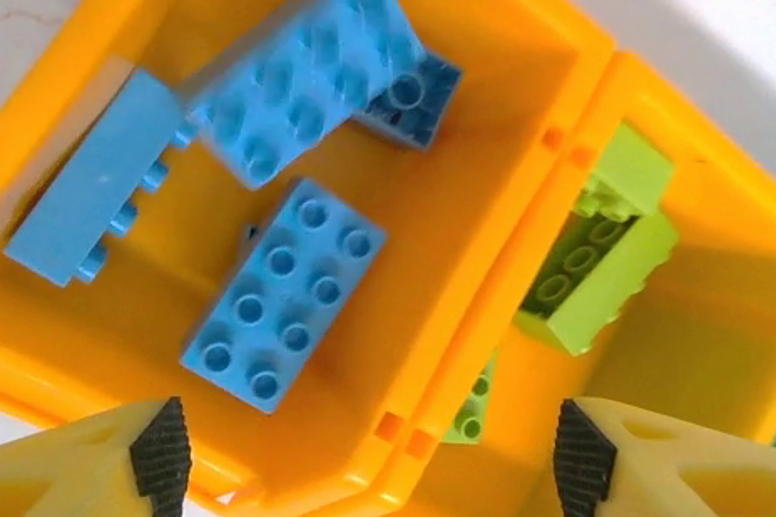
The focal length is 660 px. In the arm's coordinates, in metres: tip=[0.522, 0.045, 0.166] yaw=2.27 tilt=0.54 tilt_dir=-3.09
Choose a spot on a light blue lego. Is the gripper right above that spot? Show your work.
Light blue lego: pixel (342, 40)
Going straight down, the gripper lands at: (249, 302)
Offset right in the image ≈ 0.024 m
Offset up in the image ≈ 0.072 m
Image right, in the arm's axes = (cos(yaw), sin(yaw)) = (cos(2.27), sin(2.27)) = (-0.644, 0.765)
Image up, in the arm's axes = (-sin(yaw), cos(yaw)) = (-0.765, -0.644)
Move = offset right × image right + offset up × image up = 0.024 × (-0.644, 0.765) + 0.072 × (-0.765, -0.644) = (-0.071, -0.028) m
Goal = tip + move = (0.522, 0.045) + (-0.071, -0.028) = (0.451, 0.017) m
Distance to move = √((-0.071)² + (-0.028)²) = 0.076 m
Lined up (within 0.02 m)? 0.076 ≥ 0.02, so no
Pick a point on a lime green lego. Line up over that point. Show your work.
Lime green lego: pixel (631, 174)
Going straight down, the gripper lands at: (249, 302)
Offset right in the image ≈ 0.114 m
Offset up in the image ≈ 0.035 m
Image right, in the arm's axes = (cos(yaw), sin(yaw)) = (cos(2.27), sin(2.27)) = (-0.644, 0.765)
Image up, in the arm's axes = (-sin(yaw), cos(yaw)) = (-0.765, -0.644)
Move = offset right × image right + offset up × image up = 0.114 × (-0.644, 0.765) + 0.035 × (-0.765, -0.644) = (-0.100, 0.065) m
Goal = tip + move = (0.522, 0.045) + (-0.100, 0.065) = (0.422, 0.110) m
Distance to move = √((-0.100)² + 0.065²) = 0.119 m
Lined up already (within 0.02 m)? 0.119 ≥ 0.02, so no
